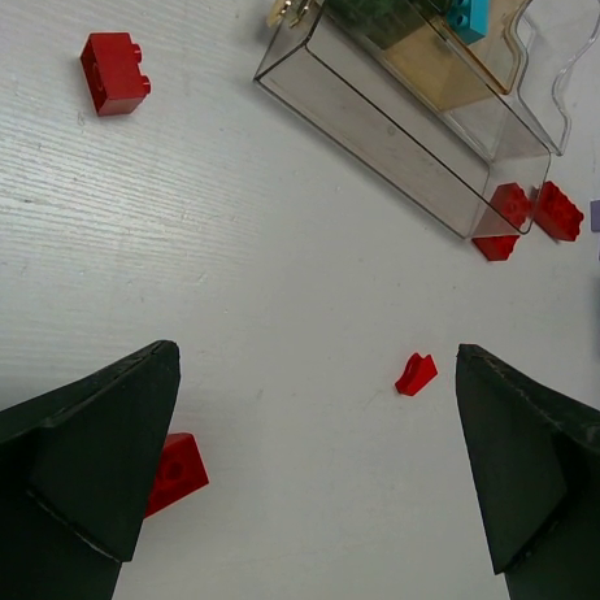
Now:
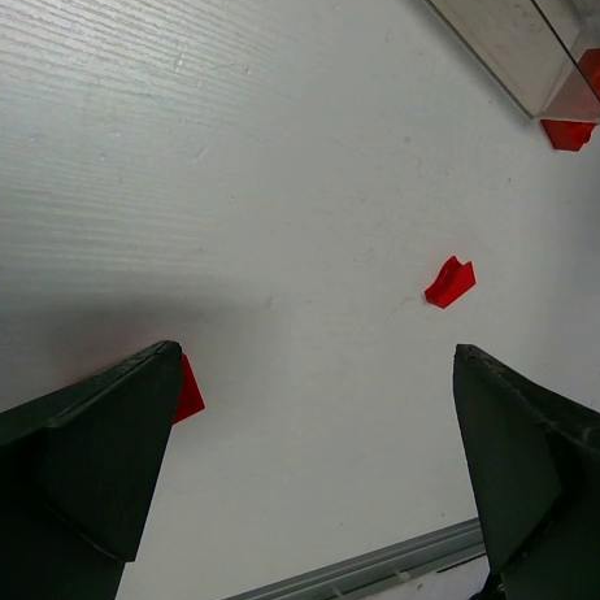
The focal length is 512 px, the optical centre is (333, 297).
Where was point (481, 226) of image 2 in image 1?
[435, 326]
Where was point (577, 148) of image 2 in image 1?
[505, 258]
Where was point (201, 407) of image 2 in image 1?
[206, 481]
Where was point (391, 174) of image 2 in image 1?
[352, 287]
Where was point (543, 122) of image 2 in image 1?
[474, 241]
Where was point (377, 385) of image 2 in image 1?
[362, 471]
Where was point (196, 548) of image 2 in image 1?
out of view
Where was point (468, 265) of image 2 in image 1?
[428, 358]
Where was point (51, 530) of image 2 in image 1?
on the gripper
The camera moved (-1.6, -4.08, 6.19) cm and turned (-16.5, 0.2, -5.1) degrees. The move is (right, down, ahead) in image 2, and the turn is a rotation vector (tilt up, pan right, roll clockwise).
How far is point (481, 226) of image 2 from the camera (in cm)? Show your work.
Match in image 1: (435, 326)
Lens distortion: small
With the camera's turn undone = (435, 326) rotated by (16.5, -0.2, 5.1) degrees = (439, 186)
Disparity in x = 439 - 481 = -42 px
Pixels from centre = 439 - 333 = 106 px
Depth = (focal length × move right - pixels from centre × move ahead) / disparity = (512 × (-1.6) - 106 × 6.19) / (-42) = (-819.2 - 656.14) / (-42) = -1475.34 / (-42) = 35.1 cm
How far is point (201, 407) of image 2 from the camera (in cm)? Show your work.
Match in image 1: (206, 481)
Lens distortion: small
With the camera's turn undone = (206, 481) rotated by (16.5, -0.2, 5.1) degrees = (202, 315)
Disparity in y = 315 - 407 = -92 px
Pixels from centre = 315 - 297 = 18 px
Depth = (focal length × move down - pixels from centre × move ahead) / disparity = (512 × (-4.08) - 18 × 6.19) / (-92) = (-2088.96 - 111.42) / (-92) = -2200.38 / (-92) = 23.9 cm
